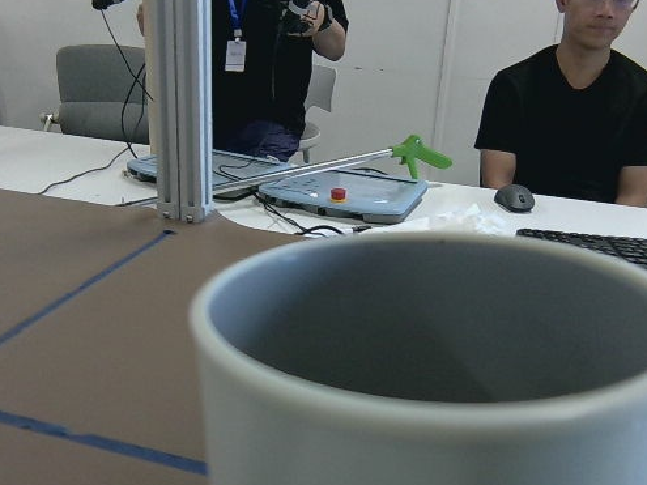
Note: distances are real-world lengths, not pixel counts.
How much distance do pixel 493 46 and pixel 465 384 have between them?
2.469m

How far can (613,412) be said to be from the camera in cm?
7.1

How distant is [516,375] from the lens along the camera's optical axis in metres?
0.119

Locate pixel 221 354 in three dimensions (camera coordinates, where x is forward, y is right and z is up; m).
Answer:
(0.082, -0.014, -0.015)

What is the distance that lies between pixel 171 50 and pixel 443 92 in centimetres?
194.3

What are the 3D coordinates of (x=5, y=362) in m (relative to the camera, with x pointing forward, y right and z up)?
(0.487, -0.248, -0.094)

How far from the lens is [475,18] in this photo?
7.690 ft

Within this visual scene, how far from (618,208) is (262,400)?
4.402 feet

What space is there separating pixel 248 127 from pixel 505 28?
4.075ft

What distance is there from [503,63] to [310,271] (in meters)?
2.479

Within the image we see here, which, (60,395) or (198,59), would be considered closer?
(60,395)

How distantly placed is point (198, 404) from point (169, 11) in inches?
17.48

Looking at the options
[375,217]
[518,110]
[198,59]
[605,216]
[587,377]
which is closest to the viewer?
[587,377]

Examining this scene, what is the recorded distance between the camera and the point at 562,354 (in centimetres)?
11.3

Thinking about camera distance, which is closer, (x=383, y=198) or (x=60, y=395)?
(x=60, y=395)

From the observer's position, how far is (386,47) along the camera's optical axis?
8.079 ft

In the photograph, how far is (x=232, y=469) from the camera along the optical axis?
0.082 metres

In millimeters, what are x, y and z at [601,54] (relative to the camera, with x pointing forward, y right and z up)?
(1448, 685, 464)

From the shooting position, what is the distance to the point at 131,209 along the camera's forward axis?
81.6 cm

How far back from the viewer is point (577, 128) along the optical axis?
4.860 feet

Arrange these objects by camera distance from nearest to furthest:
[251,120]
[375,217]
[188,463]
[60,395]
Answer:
1. [188,463]
2. [60,395]
3. [375,217]
4. [251,120]

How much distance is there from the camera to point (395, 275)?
120 mm
